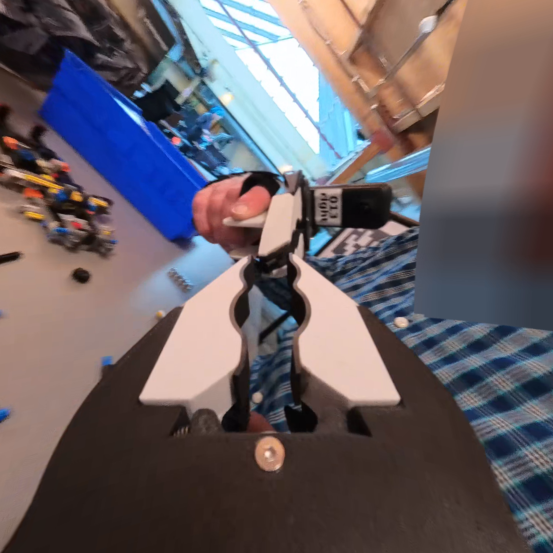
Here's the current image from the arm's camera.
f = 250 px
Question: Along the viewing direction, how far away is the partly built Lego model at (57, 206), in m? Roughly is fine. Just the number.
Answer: 0.24

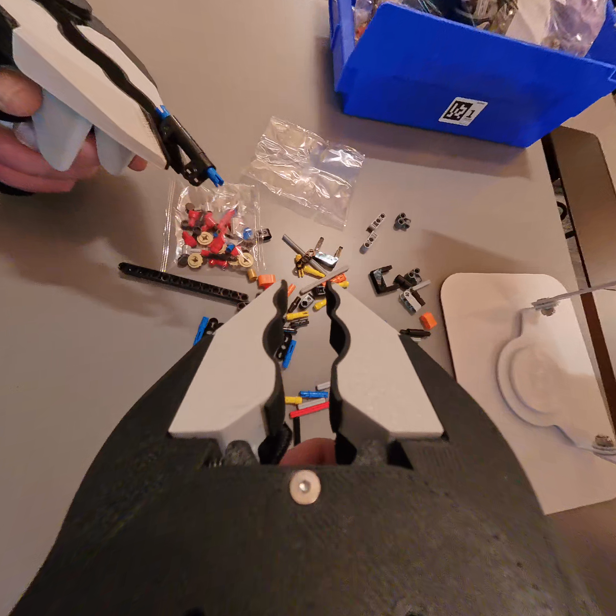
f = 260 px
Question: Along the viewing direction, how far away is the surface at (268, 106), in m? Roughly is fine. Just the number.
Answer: 0.28

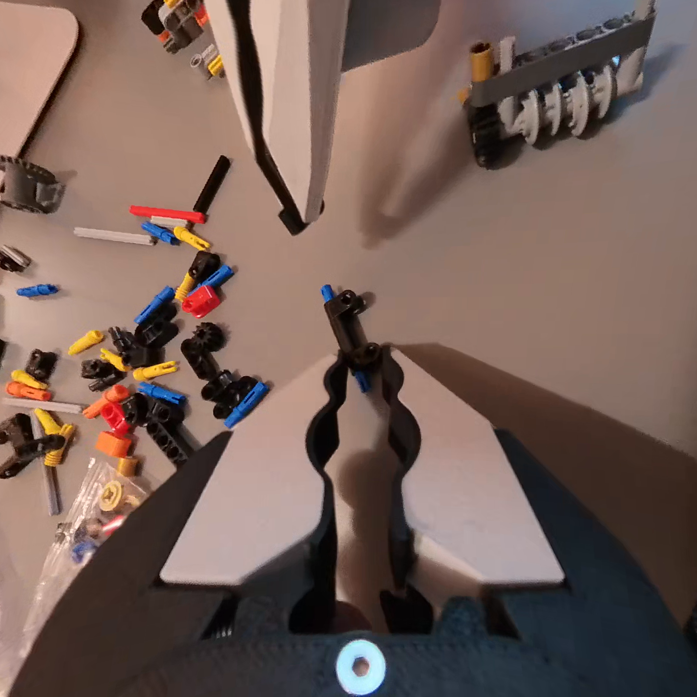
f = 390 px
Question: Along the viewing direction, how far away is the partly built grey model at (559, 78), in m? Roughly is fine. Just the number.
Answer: 0.15

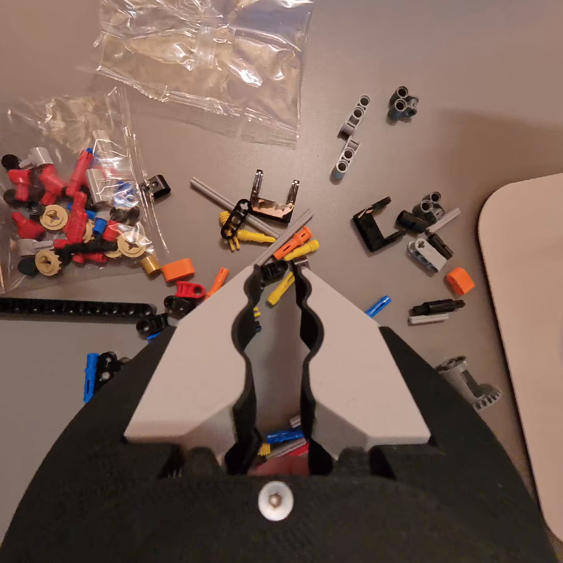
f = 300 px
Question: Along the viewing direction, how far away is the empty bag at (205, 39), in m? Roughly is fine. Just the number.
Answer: 0.17

